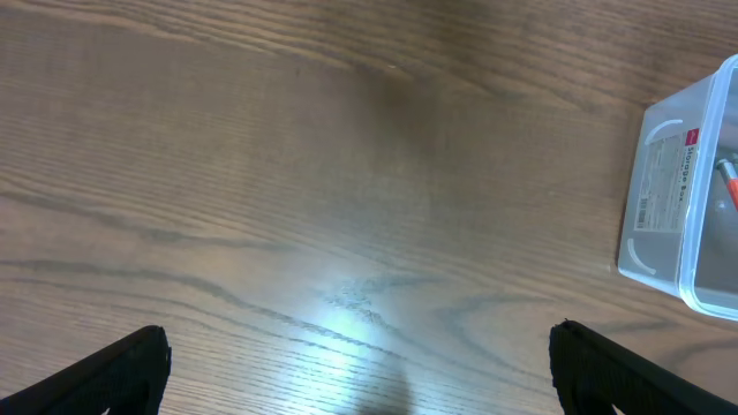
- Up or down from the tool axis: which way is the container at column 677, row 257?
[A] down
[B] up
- A
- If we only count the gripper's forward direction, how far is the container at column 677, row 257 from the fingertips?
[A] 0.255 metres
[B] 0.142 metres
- B
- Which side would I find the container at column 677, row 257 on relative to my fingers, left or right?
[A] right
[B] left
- A
